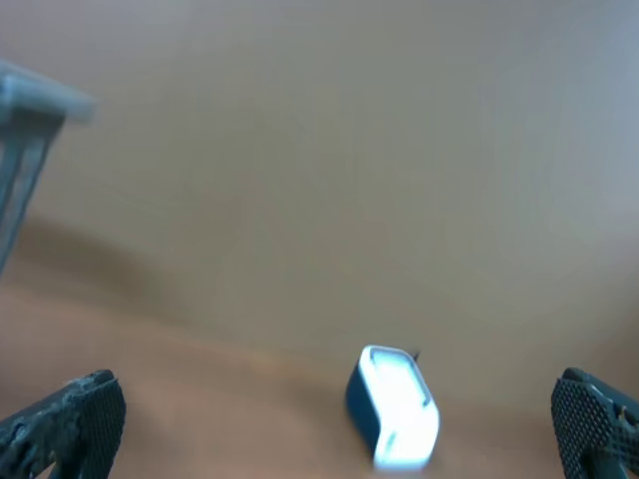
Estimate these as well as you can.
Question: What's the depth of the spot at pixel (333, 362) in this frame (mm)? Answer in JSON.
Answer: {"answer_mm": 686}

Question: how much further is the spot at pixel (595, 270) than the spot at pixel (269, 140) from the cam
I need it in mm. Answer in JSON.
Answer: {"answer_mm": 129}

Question: Which one's nearer, the spot at pixel (183, 365) or the spot at pixel (470, 363)? Answer in JSON.
Answer: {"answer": "spot at pixel (183, 365)"}

